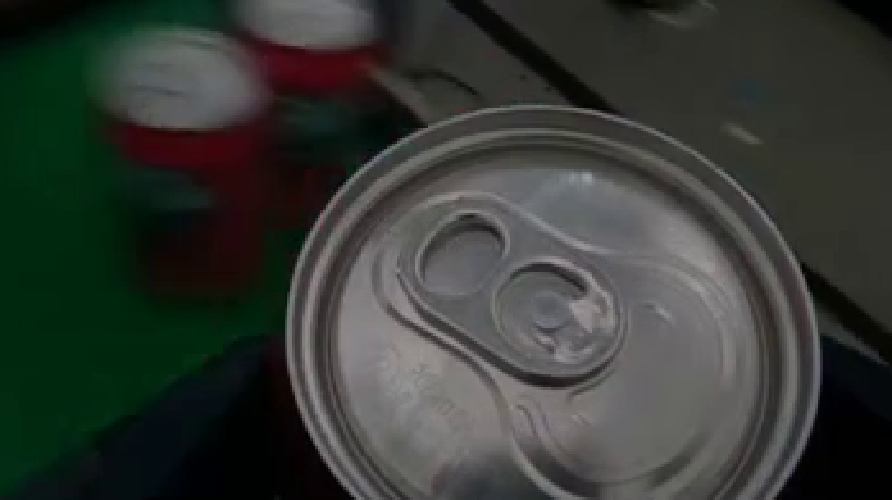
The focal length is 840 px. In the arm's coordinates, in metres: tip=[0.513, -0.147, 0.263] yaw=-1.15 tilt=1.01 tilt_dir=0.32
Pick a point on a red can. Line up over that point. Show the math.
Red can: pixel (544, 337)
Going straight down, the gripper lands at: (514, 365)
Offset right in the image ≈ -0.003 m
Offset up in the image ≈ -0.009 m (measured parallel to the ground, though from here the point appears above the landing spot)
Image right, in the arm's axes = (cos(yaw), sin(yaw)) = (cos(-1.15), sin(-1.15)) = (0.408, -0.913)
Image up, in the arm's axes = (-sin(yaw), cos(yaw)) = (0.913, 0.408)
Move = offset right × image right + offset up × image up = -0.003 × (0.408, -0.913) + (-0.009) × (0.913, 0.408) = (-0.009, -0.001) m
Goal = tip + move = (0.513, -0.147) + (-0.009, -0.001) = (0.504, -0.148) m
Length of the move = √((-0.009)² + (-0.001)²) = 0.009 m
Lined up to begin with (within 0.02 m)? 0.009 < 0.02, so yes
